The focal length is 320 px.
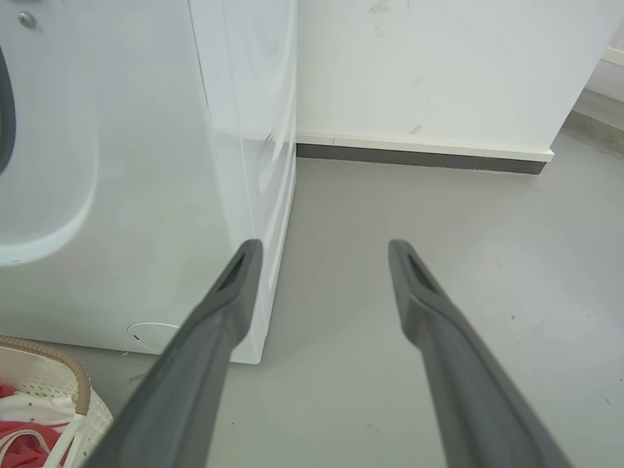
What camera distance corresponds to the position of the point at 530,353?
1.772ft

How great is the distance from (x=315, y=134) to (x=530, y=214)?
1.935 ft

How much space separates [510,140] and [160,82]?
2.918ft

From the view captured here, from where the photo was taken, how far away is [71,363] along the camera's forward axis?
34.3cm

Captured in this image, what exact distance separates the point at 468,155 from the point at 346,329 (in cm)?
59.6

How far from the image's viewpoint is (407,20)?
0.659 meters

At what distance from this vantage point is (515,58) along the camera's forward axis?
26.74 inches

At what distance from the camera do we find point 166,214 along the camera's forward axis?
256 mm

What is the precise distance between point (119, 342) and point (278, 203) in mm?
308

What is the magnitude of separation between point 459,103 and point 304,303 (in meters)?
0.607

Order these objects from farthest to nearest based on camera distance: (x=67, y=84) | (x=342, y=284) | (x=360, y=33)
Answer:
(x=360, y=33) → (x=342, y=284) → (x=67, y=84)

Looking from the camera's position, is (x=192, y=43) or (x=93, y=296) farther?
(x=93, y=296)

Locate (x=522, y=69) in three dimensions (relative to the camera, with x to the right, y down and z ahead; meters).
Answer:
(0.472, -0.371, 0.691)

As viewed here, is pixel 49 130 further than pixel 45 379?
No

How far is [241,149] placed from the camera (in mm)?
268

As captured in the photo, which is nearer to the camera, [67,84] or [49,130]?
[67,84]

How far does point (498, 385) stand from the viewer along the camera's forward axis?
2.48 inches

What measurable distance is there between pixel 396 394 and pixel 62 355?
44.0 centimetres

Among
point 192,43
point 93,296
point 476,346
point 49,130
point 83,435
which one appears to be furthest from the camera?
point 93,296

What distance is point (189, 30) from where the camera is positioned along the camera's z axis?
0.523ft

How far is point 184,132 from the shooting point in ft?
0.661

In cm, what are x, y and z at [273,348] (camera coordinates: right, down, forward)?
(-6.4, 18.7, 52.9)

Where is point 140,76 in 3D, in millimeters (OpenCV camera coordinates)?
(-96, -88, 177)
